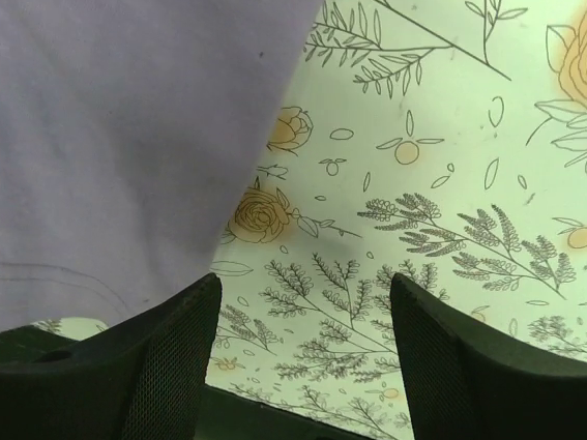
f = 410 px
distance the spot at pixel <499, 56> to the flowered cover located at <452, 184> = 48 millimetres
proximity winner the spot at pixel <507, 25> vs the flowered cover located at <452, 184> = The spot at pixel <507, 25>
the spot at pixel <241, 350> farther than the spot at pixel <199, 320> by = 90 millimetres
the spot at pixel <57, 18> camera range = 131 millimetres
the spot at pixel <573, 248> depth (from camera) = 171 millimetres
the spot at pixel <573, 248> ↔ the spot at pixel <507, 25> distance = 102 millimetres
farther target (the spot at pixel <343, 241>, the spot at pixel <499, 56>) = The spot at pixel <343, 241>
